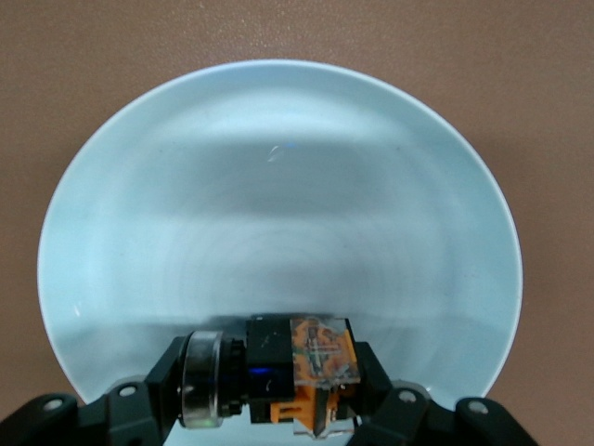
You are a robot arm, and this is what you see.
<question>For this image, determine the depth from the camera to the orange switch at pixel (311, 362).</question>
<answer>13.2 centimetres</answer>
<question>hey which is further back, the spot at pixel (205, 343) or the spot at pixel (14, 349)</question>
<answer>The spot at pixel (14, 349)</answer>
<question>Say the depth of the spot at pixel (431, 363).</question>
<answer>16.4 centimetres</answer>
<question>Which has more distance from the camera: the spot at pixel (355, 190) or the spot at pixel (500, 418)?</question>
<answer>The spot at pixel (355, 190)</answer>
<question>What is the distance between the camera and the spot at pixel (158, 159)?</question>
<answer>13.2 centimetres</answer>
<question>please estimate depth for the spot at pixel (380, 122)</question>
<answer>12.8 centimetres</answer>
